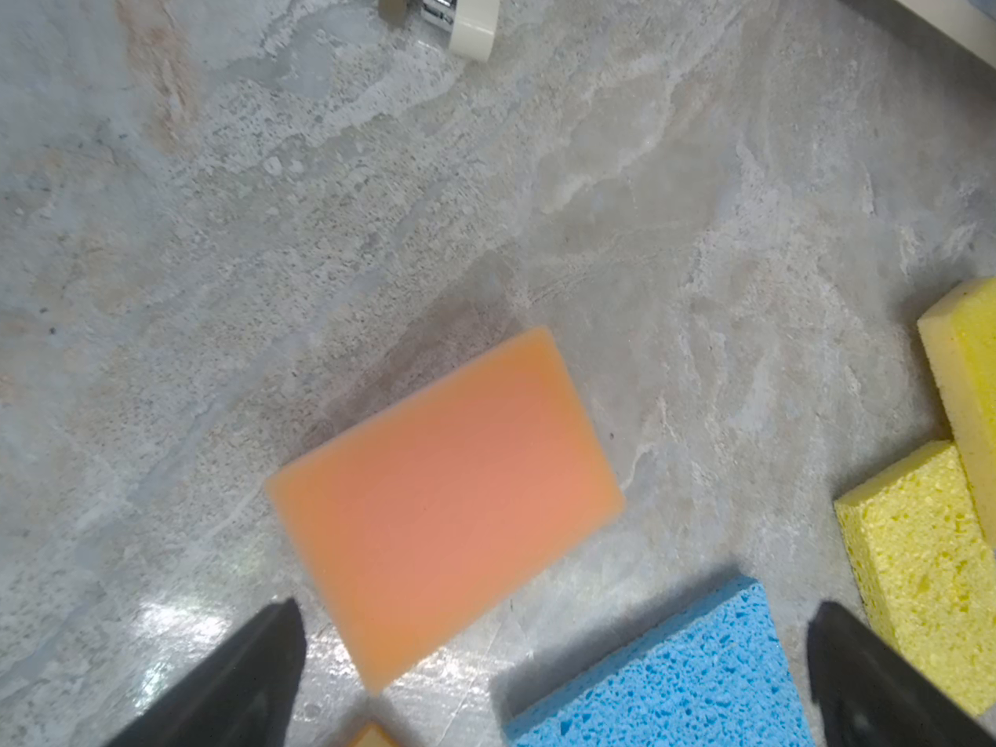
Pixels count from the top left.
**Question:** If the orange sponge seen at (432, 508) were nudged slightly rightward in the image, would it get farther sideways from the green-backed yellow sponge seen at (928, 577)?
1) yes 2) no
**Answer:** 2

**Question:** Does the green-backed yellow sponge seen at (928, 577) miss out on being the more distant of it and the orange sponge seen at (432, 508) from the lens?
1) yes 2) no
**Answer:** 2

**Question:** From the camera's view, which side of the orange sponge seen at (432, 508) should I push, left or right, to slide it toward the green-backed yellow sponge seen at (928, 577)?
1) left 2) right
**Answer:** 1

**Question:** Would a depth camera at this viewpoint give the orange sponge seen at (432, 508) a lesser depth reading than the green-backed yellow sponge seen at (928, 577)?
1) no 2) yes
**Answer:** 2

